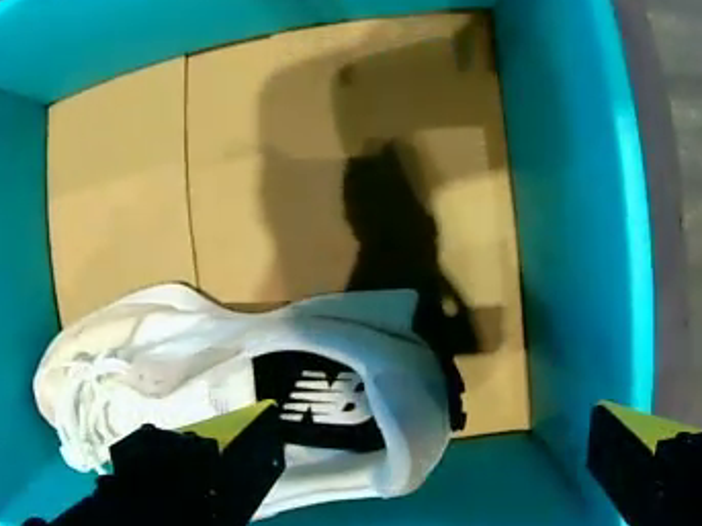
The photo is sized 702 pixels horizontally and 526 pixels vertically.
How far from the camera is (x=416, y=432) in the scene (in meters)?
0.15

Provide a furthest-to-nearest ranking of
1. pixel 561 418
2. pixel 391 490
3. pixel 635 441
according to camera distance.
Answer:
pixel 561 418, pixel 391 490, pixel 635 441

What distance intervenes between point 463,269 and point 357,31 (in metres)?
0.17

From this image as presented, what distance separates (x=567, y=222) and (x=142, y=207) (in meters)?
0.27

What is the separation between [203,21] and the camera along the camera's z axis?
0.23 metres

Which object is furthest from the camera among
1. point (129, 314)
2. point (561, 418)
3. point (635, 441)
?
point (129, 314)

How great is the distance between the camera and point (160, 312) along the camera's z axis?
0.779 feet

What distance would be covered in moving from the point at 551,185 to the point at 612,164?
0.06m

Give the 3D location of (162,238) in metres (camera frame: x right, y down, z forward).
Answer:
(-0.131, -0.015, 0.280)

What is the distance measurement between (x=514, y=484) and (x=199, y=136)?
0.29 m

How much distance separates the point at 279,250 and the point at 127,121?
0.507ft

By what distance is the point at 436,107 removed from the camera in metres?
0.25

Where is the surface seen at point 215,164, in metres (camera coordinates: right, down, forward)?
(-0.091, -0.063, 0.272)

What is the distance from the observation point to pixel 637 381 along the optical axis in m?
0.12

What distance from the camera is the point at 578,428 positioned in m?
0.17

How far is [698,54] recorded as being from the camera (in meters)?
0.23

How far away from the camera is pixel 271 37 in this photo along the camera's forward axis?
0.857 feet

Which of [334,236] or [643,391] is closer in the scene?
[643,391]

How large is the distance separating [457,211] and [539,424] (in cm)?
14.3

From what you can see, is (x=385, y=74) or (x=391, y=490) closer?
(x=391, y=490)

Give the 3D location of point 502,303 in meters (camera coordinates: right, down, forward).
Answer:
(0.093, 0.026, 0.255)

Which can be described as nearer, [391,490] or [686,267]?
[391,490]

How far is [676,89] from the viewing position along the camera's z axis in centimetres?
23.2
